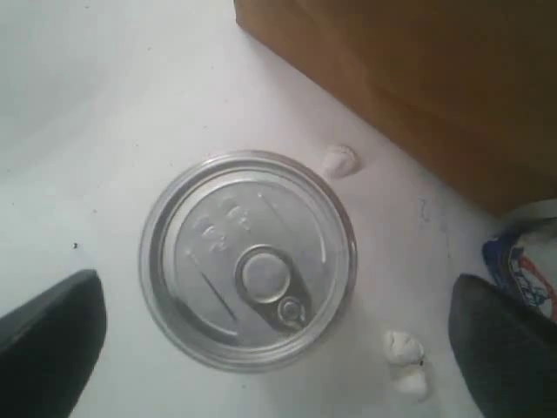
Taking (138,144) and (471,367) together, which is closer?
(471,367)

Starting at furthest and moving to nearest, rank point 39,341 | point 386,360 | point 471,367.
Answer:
point 386,360
point 471,367
point 39,341

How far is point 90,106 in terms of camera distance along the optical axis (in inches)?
10.99

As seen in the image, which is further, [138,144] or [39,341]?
[138,144]

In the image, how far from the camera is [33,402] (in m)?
0.09

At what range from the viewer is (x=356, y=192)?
26.6cm

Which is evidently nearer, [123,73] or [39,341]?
[39,341]

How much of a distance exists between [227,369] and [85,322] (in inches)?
1.94

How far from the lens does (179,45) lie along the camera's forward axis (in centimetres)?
28.4

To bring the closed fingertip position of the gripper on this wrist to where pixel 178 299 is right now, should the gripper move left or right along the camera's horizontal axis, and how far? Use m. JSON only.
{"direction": "left", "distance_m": 0.031}

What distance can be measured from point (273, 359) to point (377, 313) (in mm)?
132

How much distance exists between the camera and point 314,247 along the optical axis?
0.14m

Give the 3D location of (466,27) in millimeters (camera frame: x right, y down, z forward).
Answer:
(62, -54, 143)

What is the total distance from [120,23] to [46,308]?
9.54 inches

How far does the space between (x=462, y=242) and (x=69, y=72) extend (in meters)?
0.27

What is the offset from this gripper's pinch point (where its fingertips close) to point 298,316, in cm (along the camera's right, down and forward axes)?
(0.8, 0.9, 2.0)

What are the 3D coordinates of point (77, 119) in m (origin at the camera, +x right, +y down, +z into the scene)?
(-0.128, -0.045, 0.278)

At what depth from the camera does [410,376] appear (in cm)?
24.5

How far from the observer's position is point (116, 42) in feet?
0.93

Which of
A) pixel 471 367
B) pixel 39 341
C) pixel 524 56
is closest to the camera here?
pixel 39 341

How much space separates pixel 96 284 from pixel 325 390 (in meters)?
0.18

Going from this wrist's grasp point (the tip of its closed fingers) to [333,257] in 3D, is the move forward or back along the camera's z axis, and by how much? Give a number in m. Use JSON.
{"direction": "forward", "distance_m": 0.022}

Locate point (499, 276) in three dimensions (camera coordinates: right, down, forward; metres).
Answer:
(0.130, 0.050, 0.252)

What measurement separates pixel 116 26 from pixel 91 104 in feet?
0.18

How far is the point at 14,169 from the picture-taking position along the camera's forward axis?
0.27 metres

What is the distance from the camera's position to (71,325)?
0.10 m

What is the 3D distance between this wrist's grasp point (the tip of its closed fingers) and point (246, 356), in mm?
29
